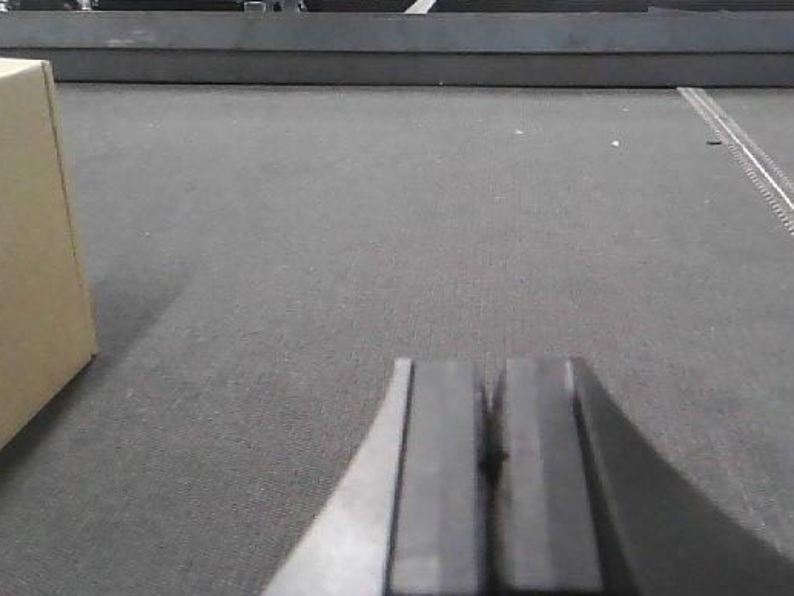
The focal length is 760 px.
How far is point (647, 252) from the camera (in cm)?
49.9
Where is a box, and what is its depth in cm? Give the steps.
Position in the image: (43, 340)
Edge pixels: (43, 63), (43, 404)
Apparent span = 404 − 63 = 341 px
True span ≈ 15.5 cm
Distance = focal length × true span / apparent span = 760 × 15.5 / 341 = 34.5 cm
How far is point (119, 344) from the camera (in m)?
0.404
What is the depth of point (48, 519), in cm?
29.7
